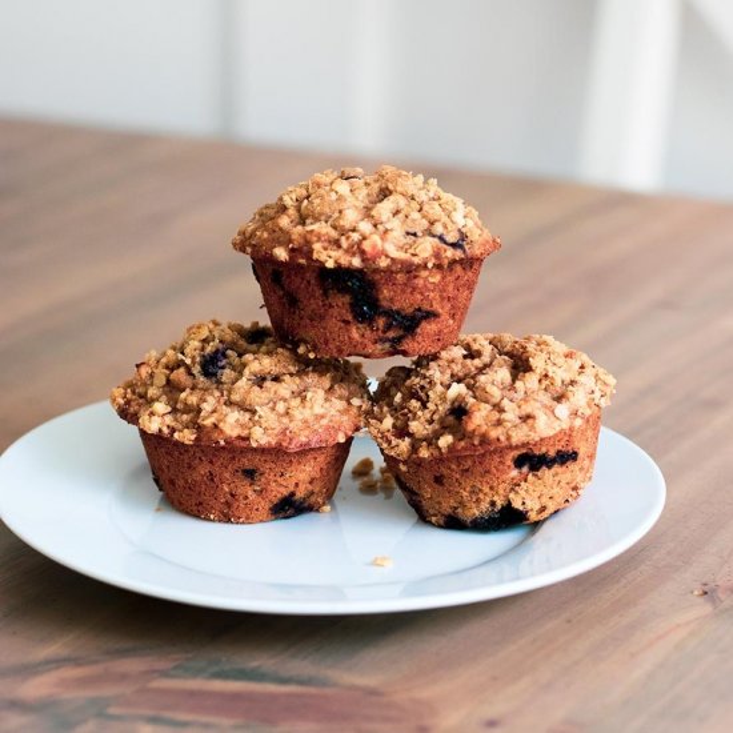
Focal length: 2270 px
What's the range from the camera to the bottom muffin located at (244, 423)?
~66.1 centimetres
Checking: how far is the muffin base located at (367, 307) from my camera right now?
~66.0 centimetres
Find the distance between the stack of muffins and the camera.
~66.7 centimetres
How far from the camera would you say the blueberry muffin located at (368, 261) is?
~64.8 centimetres
